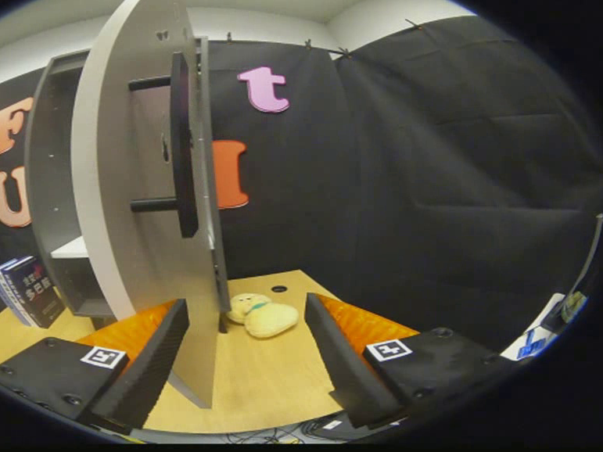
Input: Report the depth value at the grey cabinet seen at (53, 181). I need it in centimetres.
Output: ~38.1 centimetres.
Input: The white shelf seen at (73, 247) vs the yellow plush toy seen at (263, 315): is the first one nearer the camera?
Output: Yes.
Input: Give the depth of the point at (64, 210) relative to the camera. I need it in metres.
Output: ~0.437 metres.
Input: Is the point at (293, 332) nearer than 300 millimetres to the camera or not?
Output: No.
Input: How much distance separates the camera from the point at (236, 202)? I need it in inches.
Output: ~37.8 inches.
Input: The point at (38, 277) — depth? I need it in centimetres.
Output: ~42.9 centimetres.
